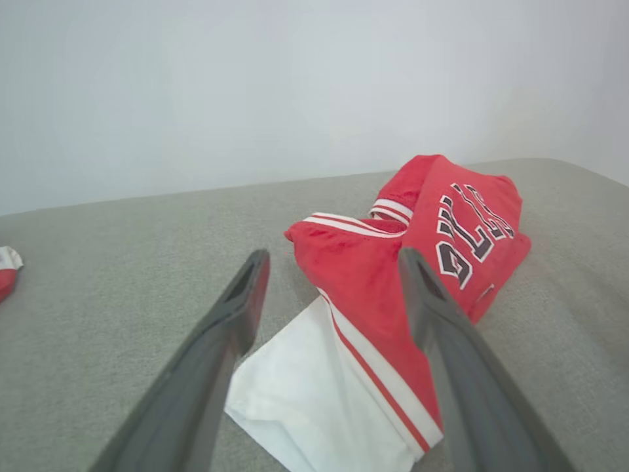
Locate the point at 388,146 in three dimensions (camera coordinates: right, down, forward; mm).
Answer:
(166, -196, 700)

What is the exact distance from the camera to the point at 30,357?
228 mm

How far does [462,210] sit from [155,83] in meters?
0.526

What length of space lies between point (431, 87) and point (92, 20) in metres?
0.603

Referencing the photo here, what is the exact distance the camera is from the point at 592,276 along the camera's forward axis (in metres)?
0.296

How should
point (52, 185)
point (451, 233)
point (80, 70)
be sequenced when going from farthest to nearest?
point (52, 185) > point (80, 70) > point (451, 233)

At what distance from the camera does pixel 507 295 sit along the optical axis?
275 mm

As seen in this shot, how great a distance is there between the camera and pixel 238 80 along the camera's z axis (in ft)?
1.866

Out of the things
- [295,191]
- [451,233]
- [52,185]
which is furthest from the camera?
[52,185]

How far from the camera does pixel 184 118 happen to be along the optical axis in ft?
1.882

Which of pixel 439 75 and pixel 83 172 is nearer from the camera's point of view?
pixel 83 172

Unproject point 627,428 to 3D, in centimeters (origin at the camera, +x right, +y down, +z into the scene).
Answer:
(20.9, 12.8, 18.5)

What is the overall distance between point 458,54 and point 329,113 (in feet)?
0.977

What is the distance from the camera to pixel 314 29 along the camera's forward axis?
0.562m

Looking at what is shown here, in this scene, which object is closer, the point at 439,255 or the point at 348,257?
the point at 439,255

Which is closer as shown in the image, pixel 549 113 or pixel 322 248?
pixel 322 248

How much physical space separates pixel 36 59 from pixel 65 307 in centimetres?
44.2

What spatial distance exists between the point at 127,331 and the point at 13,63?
0.506 metres

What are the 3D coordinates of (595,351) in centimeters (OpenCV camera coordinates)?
(22.4, 9.2, 23.1)

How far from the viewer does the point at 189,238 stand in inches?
13.63

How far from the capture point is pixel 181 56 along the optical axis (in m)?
0.531

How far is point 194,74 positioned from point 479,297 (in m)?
0.551

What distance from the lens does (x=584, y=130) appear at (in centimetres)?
82.3
